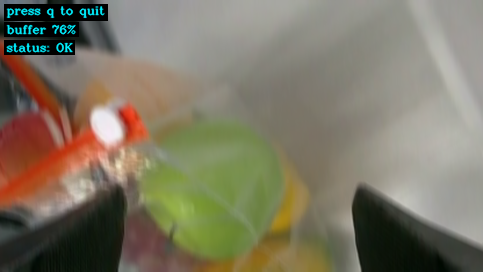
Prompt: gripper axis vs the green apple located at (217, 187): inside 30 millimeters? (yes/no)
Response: no

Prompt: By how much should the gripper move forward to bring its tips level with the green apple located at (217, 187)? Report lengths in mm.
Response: 55 millimeters

